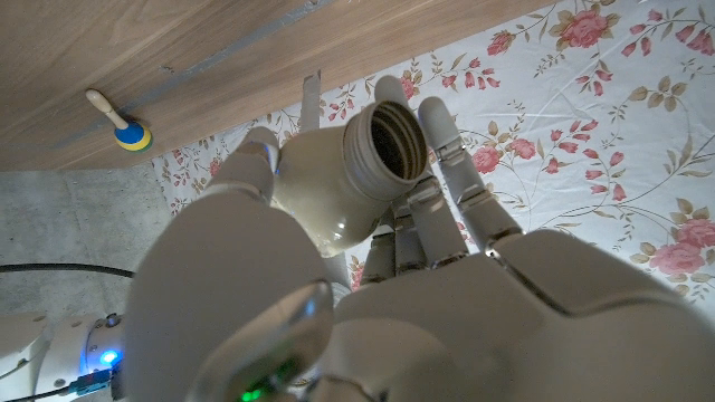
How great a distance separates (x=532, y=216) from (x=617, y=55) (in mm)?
273

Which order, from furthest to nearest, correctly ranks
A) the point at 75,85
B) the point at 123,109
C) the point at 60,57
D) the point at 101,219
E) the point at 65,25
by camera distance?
1. the point at 101,219
2. the point at 123,109
3. the point at 75,85
4. the point at 60,57
5. the point at 65,25

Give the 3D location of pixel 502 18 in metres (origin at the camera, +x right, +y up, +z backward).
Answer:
(0.264, 0.306, -0.437)

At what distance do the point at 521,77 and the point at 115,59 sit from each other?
629 millimetres

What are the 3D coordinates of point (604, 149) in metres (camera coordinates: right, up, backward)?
(0.439, 0.093, -0.431)

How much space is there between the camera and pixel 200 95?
45.6 cm

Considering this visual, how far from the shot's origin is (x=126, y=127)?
454 millimetres

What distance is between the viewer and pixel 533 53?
44.9 centimetres

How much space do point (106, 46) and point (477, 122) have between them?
1.873ft

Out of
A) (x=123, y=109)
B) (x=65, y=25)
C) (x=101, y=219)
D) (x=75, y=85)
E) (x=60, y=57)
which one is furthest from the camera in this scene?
(x=101, y=219)

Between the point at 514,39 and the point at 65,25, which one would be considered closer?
the point at 65,25

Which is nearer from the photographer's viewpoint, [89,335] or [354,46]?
[89,335]

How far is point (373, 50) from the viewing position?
17.45 inches

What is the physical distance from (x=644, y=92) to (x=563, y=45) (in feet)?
0.464

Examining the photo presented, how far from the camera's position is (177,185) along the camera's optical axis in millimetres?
828

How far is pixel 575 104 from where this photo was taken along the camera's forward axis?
43.7cm

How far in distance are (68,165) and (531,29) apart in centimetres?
111.6

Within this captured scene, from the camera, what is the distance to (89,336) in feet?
0.833

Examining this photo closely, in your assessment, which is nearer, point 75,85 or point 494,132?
point 75,85

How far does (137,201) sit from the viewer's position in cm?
85.3

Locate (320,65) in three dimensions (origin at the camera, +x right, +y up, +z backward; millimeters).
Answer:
(-58, 237, -451)

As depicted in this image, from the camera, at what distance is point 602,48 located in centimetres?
41.8

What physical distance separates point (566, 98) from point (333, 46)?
418 millimetres
